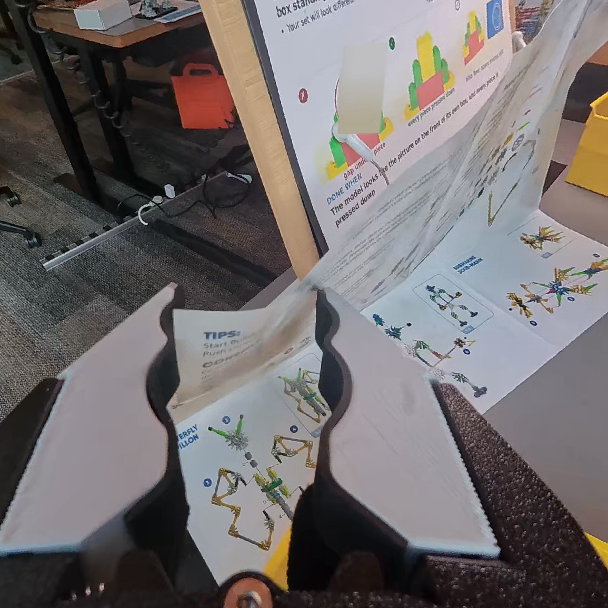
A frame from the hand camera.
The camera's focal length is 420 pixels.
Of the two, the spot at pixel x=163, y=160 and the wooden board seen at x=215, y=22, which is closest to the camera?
It looks like the wooden board seen at x=215, y=22 is nearer.
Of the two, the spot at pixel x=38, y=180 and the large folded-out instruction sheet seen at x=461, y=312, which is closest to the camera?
It looks like the large folded-out instruction sheet seen at x=461, y=312 is nearer.
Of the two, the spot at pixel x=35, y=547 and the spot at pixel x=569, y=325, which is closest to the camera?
It looks like the spot at pixel x=35, y=547 is nearer.
